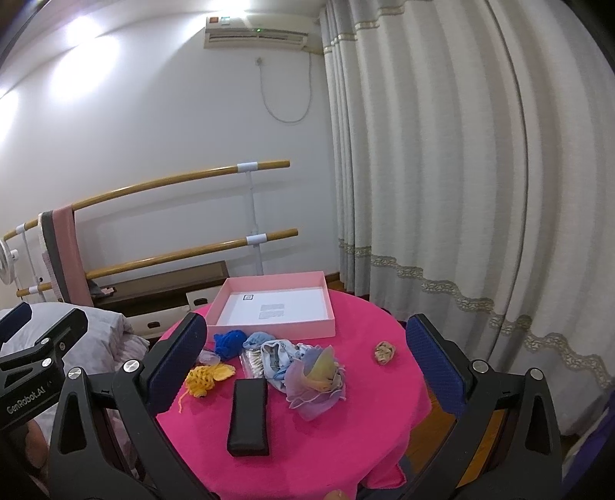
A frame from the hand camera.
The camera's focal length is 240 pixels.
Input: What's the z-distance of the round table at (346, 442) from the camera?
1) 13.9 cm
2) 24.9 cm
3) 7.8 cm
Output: 2
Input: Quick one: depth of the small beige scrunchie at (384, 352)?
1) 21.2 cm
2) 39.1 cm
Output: 2
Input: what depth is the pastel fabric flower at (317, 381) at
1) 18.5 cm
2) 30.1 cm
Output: 2
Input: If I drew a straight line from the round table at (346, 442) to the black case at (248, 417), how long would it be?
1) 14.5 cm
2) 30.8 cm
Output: 1
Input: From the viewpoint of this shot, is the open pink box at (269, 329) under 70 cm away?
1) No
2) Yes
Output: 2
